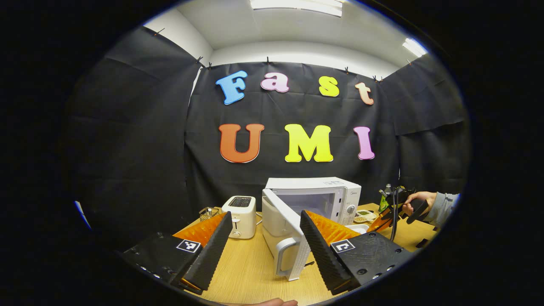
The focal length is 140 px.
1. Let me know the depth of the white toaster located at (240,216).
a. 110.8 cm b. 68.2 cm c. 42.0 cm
c
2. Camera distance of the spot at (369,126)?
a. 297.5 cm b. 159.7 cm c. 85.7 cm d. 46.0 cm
c
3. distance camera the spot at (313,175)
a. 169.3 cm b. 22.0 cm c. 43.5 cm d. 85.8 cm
d
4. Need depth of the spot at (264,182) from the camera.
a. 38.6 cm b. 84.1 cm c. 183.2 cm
b
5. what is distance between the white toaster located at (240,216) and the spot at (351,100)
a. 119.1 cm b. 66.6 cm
a
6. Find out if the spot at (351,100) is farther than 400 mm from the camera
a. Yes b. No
a
